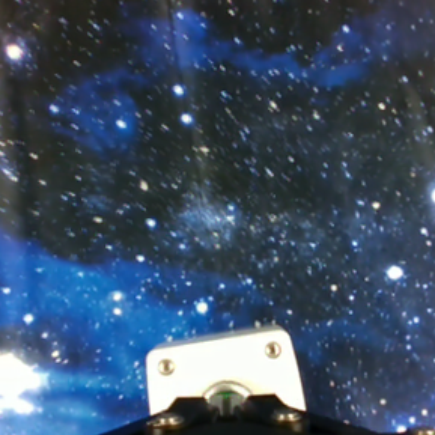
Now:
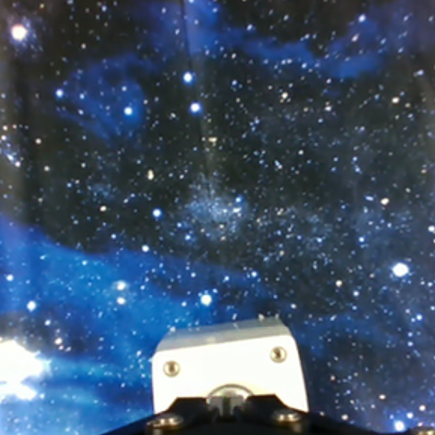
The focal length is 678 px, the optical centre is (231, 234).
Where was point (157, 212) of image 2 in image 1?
[151, 222]
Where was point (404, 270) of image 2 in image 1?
[398, 272]
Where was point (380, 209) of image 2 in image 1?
[371, 214]
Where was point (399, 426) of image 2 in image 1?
[400, 429]
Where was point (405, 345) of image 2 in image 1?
[404, 348]
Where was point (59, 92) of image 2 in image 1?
[53, 108]
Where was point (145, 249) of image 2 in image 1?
[140, 259]
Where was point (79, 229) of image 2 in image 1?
[74, 241]
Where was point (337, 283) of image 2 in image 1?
[333, 288]
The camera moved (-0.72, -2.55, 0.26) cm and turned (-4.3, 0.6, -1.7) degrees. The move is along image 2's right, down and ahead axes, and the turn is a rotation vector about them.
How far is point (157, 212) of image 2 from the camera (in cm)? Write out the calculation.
In image 1: (151, 222)
Lens distortion: small
Without the rotation = (151, 222) rotated by (4.3, -0.6, 1.7) degrees = (145, 168)
Shift in y = 168 - 212 = -44 px
Pixels from centre = 168 - 234 = -66 px
Depth = (focal length * move down - pixels from centre * move ahead) / shift = (678 * (-2.55) - (-66) * 0.26) / (-44) = (-1728.9 - (-17.16)) / (-44) = -1711.74 / (-44) = 38.9 cm
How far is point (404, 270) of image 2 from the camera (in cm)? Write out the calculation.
In image 1: (398, 272)
Lens distortion: small
Without the rotation = (398, 272) rotated by (4.3, -0.6, 1.7) degrees = (390, 226)
Shift in y = 226 - 270 = -44 px
Pixels from centre = 226 - 234 = -8 px
Depth = (focal length * move down - pixels from centre * move ahead) / shift = (678 * (-2.55) - (-8) * 0.26) / (-44) = (-1728.9 - (-2.08)) / (-44) = -1726.82 / (-44) = 39.2 cm
